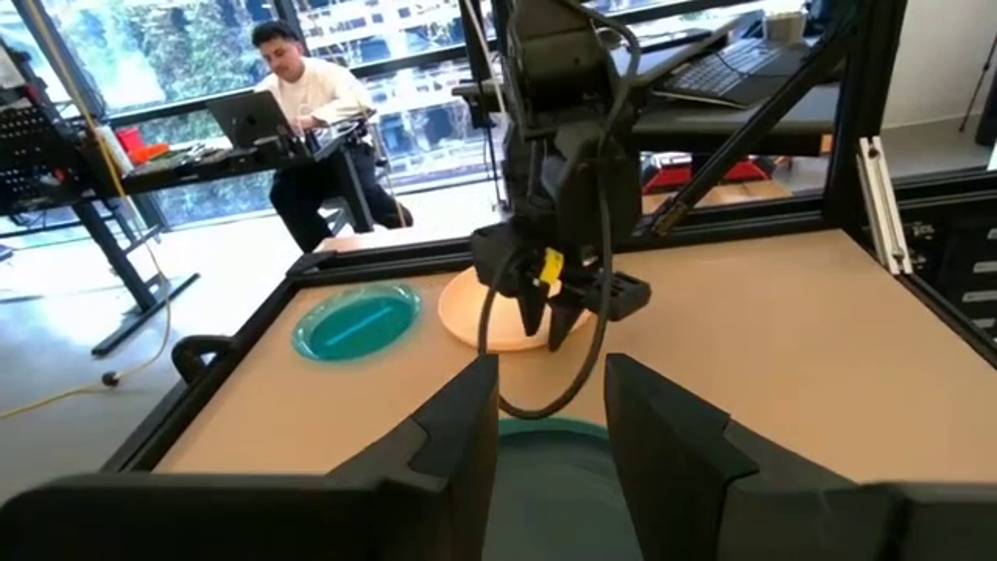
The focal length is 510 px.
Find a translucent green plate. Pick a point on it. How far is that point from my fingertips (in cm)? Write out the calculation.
Where the fingertips would meet: pixel (549, 373), depth ≈ 11.0 cm
Translucent green plate: pixel (359, 321), depth ≈ 61.2 cm
Forward = object depth − fingertip depth = 61.2 − 11.0 = 50.2 cm
Right of the fingertips ≈ -18.5 cm
Down from the fingertips ≈ 2.5 cm
Distance = √(forward² + right² + down²) = √(50.2² + (-18.5)² + 2.5²) = 53.6 cm
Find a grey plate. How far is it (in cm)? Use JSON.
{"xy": [558, 519], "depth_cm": 32.4}
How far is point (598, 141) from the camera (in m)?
0.328
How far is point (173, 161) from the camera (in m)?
1.953
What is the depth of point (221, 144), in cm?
208.5
